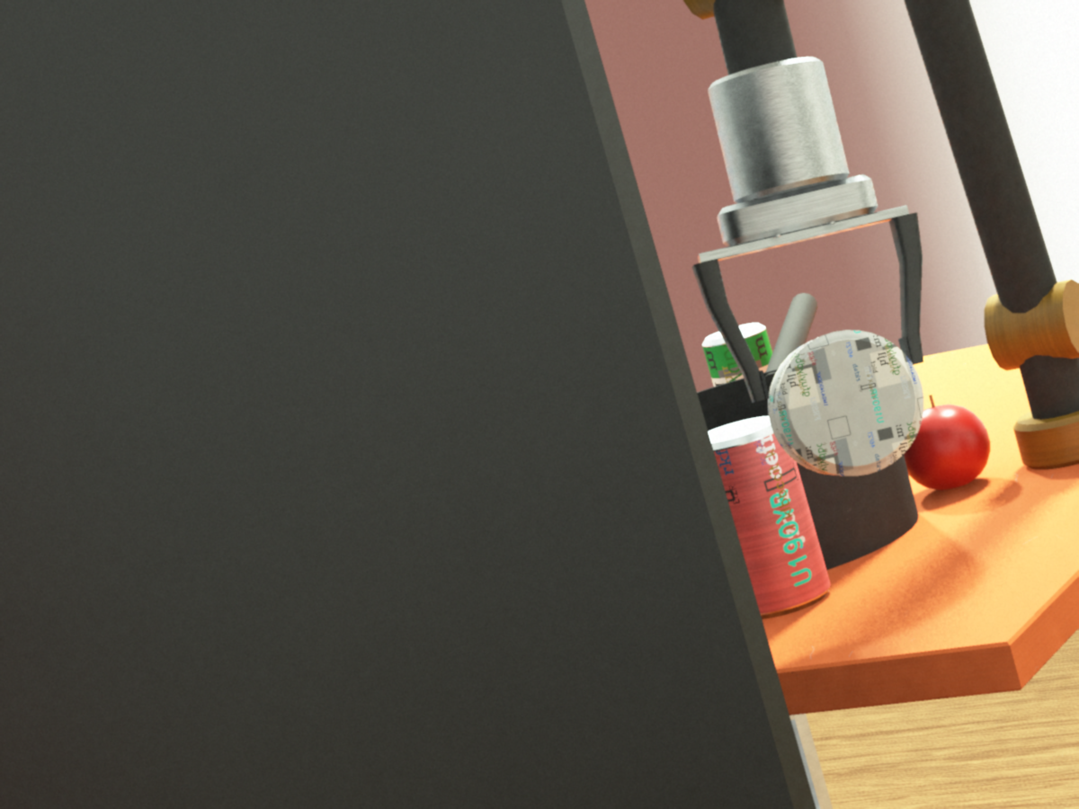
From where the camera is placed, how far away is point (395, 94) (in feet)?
3.877

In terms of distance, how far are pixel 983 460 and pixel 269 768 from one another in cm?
70.7

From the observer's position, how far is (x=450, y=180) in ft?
3.868

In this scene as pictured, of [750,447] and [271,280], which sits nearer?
[271,280]

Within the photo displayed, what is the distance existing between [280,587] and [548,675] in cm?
16.1

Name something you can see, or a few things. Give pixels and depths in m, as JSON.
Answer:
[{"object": "jar", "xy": [846, 404], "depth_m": 1.500}]

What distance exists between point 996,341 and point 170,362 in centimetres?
74.8

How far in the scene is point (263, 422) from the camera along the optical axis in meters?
1.276

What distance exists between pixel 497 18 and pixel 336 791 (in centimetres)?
42.6

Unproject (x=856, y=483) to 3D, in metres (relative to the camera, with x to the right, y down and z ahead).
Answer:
(0.219, 0.054, 1.733)

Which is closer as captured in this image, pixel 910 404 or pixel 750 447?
pixel 910 404

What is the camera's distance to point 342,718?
4.273 feet

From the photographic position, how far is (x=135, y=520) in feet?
4.389

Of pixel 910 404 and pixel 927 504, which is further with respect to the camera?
pixel 927 504

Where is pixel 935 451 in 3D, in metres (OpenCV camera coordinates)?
(0.289, 0.034, 1.831)

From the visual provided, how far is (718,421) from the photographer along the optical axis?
74.98 inches

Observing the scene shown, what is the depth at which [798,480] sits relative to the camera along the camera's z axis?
1647 mm

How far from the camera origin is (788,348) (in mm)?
1940
